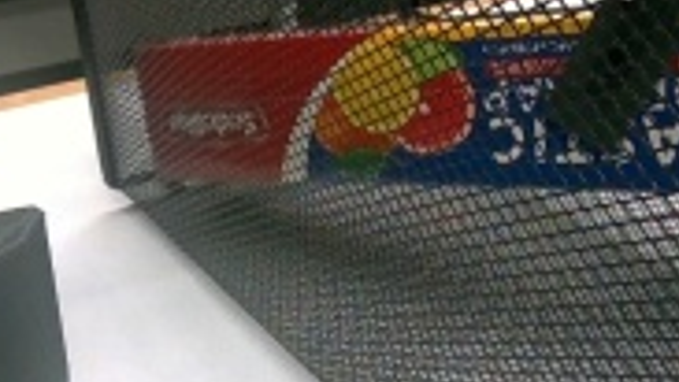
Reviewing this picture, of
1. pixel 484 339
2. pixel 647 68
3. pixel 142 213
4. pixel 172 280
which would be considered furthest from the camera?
pixel 142 213

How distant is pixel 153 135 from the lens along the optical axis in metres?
0.321

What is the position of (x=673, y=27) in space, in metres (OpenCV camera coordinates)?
(0.054, -0.026, 0.130)

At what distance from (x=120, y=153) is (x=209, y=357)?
0.120 meters

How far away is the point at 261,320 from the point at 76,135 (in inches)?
8.26

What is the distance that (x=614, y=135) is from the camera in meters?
0.146

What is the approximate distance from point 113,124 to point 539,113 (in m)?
0.238

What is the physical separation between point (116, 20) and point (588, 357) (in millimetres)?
233

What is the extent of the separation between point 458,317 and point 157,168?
17.7 centimetres

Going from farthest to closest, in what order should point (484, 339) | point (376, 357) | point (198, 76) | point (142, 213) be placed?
point (142, 213) → point (198, 76) → point (376, 357) → point (484, 339)

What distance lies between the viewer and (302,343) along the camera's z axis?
0.270 m

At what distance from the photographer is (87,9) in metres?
0.328

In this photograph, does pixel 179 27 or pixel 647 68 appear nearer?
pixel 647 68

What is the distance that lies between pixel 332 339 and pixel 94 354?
8.9 cm

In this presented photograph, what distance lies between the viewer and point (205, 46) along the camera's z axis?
0.265 m

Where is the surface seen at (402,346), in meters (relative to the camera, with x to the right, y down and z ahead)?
(0.017, 0.043, 0.219)

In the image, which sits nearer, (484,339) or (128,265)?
(484,339)

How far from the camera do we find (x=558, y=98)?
15.5 centimetres

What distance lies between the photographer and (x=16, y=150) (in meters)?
0.432

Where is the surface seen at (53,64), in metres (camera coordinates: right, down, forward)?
(-0.653, -0.285, 1.912)

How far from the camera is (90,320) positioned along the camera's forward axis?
298 mm

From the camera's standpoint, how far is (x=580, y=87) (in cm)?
15.0

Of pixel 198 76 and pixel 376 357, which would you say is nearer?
pixel 376 357
